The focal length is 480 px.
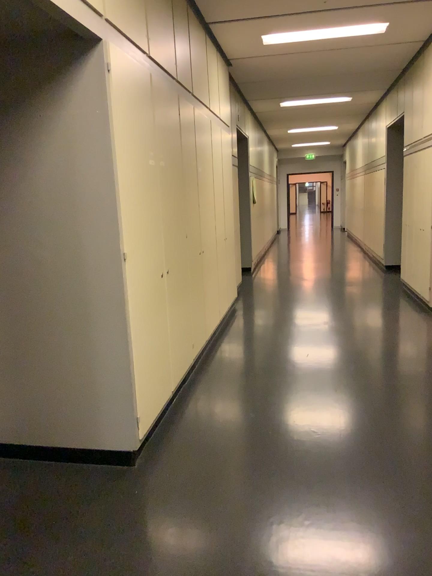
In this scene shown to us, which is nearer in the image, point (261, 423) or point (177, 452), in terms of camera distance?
point (177, 452)

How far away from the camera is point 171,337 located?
3207 mm

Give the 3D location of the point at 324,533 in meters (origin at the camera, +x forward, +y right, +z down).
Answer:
(2.00, 0.45, 1.05)

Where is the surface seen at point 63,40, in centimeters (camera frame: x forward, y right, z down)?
(220, -70, -111)

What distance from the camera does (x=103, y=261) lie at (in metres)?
2.39

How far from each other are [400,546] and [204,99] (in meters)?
3.88

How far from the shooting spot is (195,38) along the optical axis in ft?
13.5

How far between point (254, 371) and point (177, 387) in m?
0.68

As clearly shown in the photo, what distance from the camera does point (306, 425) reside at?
116 inches

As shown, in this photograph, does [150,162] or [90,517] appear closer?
[90,517]

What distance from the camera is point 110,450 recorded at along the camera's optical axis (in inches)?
101

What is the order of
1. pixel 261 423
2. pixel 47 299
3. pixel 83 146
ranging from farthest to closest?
pixel 261 423
pixel 47 299
pixel 83 146

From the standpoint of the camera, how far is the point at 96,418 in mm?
2551

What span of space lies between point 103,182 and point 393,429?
2.16 metres

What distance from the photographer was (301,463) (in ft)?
8.25

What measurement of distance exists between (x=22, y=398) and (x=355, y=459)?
71.7 inches

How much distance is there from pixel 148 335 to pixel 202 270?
1606mm

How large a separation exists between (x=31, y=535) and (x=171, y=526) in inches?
23.6

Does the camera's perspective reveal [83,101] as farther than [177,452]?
No

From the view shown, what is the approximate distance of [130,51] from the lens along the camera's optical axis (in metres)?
2.44

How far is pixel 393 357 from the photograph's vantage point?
3.97 m

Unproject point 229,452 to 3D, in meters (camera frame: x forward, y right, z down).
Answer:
(2.67, 0.08, 0.95)

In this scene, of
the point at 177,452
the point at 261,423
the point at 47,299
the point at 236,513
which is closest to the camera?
the point at 236,513
